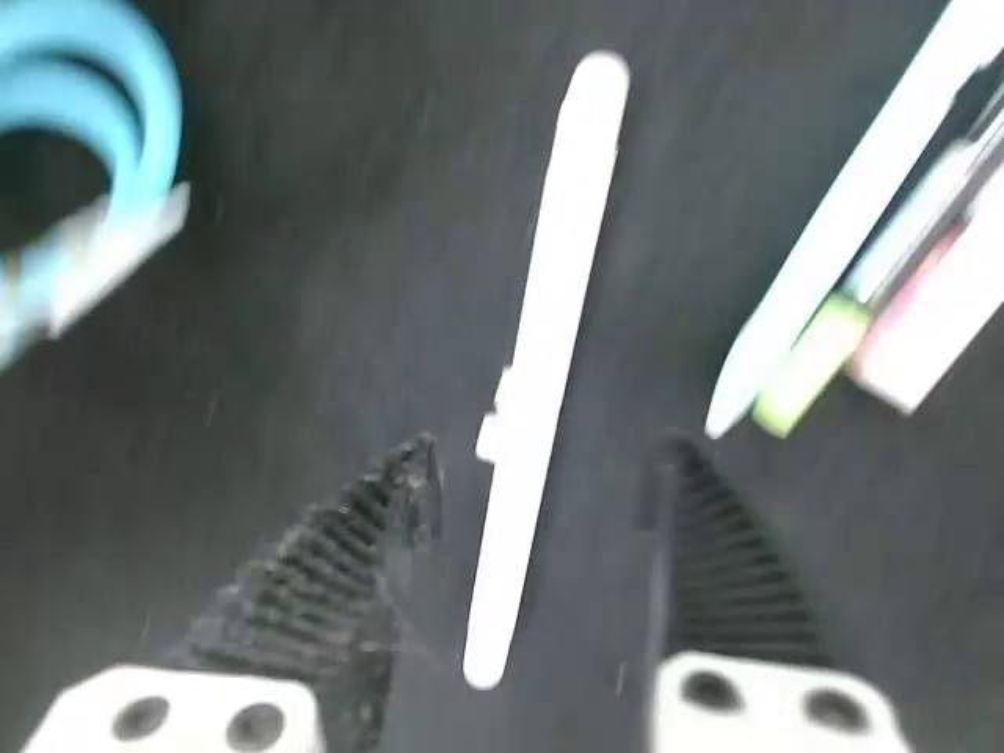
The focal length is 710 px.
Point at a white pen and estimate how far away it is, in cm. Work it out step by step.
Pixel: (963, 40)
Opposite edges: (823, 197), (870, 228)
Apparent size = sqrt((870 - 823)^2 + (228 - 197)^2) = 56 px
Physical size ≈ 1.2 cm
Distance = focal length * physical size / apparent size = 710 * 1.2 / 56 = 15.2 cm
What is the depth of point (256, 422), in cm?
17.8
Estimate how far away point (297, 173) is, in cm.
15.5
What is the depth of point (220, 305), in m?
0.166
